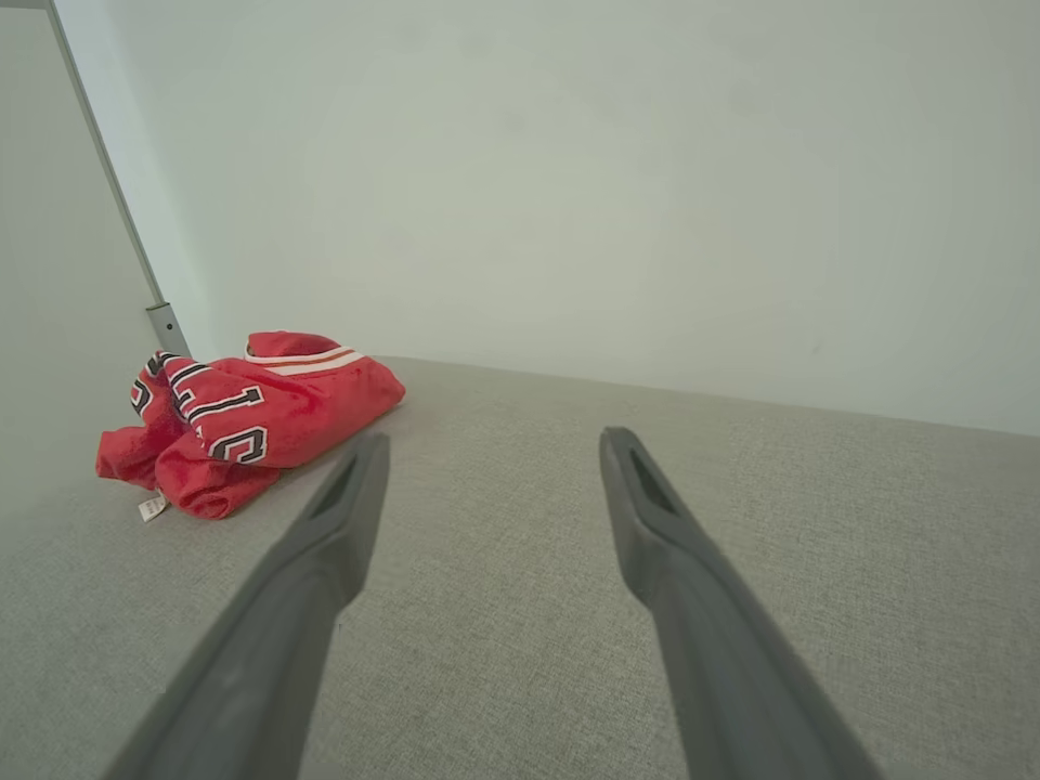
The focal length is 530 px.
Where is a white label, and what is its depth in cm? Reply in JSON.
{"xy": [144, 507], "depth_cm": 39.6}
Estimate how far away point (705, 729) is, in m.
0.063
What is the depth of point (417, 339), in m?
0.826
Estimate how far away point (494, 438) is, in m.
0.400
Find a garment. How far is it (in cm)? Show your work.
Pixel: (245, 415)
Opposite edges: (121, 479), (334, 342)
Apparent size = √((334 − 121)² + (479 − 342)²) = 253 px
Actual size ≈ 18.0 cm
Distance from the camera = focal length × actual size / apparent size = 530 × 18.0 / 253 = 37.7 cm
